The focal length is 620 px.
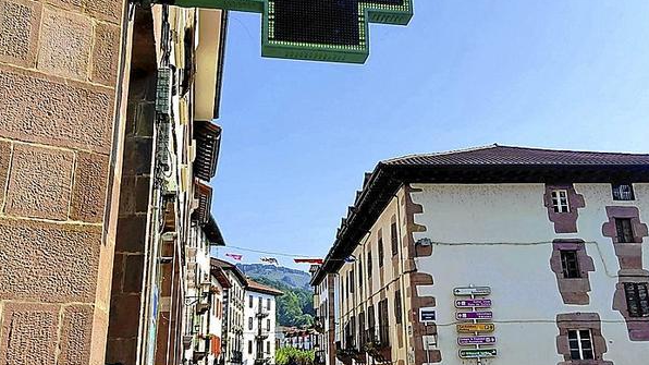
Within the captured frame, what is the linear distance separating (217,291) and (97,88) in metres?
41.6

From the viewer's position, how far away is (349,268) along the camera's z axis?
32.8 metres

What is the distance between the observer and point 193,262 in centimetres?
2013

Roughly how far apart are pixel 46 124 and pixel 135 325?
2067mm

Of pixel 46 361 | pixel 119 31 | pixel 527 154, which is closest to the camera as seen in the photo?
pixel 46 361

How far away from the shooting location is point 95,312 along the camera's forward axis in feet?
7.12

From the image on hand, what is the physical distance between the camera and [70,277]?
2143 mm

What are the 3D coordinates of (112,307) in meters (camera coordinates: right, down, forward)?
(-1.31, 0.77, 3.96)

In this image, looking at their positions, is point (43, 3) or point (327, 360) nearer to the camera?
point (43, 3)

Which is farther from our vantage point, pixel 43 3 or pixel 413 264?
pixel 413 264

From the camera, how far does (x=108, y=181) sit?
2349mm

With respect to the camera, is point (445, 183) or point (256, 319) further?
point (256, 319)

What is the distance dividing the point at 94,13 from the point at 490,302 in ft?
61.1

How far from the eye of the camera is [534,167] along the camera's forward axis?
66.4 ft

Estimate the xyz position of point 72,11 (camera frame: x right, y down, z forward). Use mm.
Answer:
(-956, -651, 2388)

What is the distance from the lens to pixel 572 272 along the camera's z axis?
66.2ft

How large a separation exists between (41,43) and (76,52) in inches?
4.9

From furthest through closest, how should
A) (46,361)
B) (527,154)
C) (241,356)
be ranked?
1. (241,356)
2. (527,154)
3. (46,361)

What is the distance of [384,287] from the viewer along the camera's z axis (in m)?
23.1

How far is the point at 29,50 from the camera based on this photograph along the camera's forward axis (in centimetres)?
225

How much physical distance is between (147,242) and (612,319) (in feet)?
62.4

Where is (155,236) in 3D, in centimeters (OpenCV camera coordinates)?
(-131, 42, 491)

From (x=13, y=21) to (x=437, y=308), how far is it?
1804 cm
